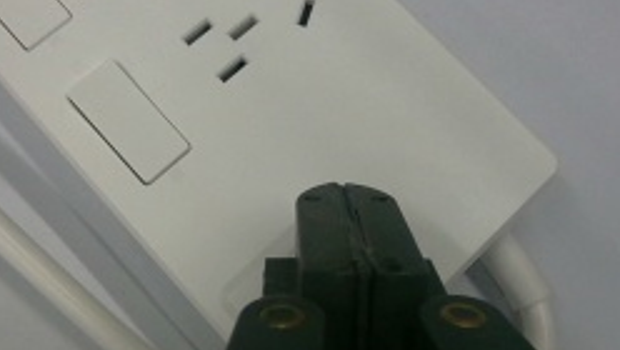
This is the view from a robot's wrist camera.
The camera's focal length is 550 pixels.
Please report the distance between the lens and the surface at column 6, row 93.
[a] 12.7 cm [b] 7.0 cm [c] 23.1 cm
[a] 12.7 cm
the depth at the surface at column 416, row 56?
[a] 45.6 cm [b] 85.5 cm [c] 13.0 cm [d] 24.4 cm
[c] 13.0 cm
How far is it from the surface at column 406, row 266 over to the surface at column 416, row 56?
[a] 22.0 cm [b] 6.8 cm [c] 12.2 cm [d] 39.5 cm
[b] 6.8 cm
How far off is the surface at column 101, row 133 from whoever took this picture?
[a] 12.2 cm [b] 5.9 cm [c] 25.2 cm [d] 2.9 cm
[a] 12.2 cm
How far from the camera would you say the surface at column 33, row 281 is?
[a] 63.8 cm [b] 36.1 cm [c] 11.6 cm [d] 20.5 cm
[c] 11.6 cm
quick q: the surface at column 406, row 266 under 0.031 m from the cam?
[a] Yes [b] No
[b] No
